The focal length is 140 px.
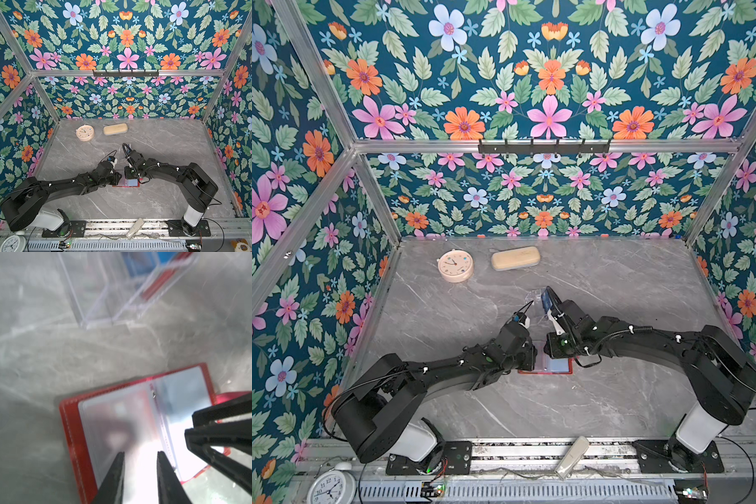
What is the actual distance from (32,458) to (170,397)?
0.126 metres

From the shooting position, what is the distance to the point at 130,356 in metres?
0.146

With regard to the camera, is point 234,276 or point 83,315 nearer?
point 83,315

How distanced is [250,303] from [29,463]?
1.190ft

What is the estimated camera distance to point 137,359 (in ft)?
0.484

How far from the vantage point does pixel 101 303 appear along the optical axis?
0.147m

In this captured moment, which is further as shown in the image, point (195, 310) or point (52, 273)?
point (195, 310)

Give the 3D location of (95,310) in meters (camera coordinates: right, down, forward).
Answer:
(-0.029, -0.062, 0.144)

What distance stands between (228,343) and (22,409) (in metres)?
0.251

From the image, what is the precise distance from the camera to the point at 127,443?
12.9 centimetres

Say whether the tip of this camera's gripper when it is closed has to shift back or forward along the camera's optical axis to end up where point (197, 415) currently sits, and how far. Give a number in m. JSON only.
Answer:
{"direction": "forward", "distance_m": 0.019}

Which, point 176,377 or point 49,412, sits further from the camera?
point 176,377

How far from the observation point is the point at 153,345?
0.510ft

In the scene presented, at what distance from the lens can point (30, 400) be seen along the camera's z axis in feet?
0.392

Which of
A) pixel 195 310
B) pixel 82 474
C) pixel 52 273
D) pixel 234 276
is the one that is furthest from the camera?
pixel 234 276

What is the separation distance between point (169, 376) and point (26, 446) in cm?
13.5

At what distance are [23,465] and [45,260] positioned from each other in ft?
0.528

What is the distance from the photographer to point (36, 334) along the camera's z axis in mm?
128

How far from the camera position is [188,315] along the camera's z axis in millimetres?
178

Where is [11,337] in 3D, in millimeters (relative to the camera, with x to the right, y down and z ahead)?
(-89, -30, 124)

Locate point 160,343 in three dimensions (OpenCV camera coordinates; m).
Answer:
(0.040, -0.037, 0.159)

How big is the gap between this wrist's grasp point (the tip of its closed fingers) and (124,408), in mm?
50

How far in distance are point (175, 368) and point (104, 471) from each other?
0.119m

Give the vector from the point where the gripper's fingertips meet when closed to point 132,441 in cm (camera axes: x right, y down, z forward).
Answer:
(-0.4, 0.4, 3.7)

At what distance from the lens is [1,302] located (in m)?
0.126

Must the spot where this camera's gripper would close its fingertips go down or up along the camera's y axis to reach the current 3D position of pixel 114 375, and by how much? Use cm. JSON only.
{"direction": "up", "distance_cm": 5.3}

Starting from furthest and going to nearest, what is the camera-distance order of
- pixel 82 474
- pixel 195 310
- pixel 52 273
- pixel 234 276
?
pixel 234 276 > pixel 195 310 > pixel 52 273 > pixel 82 474
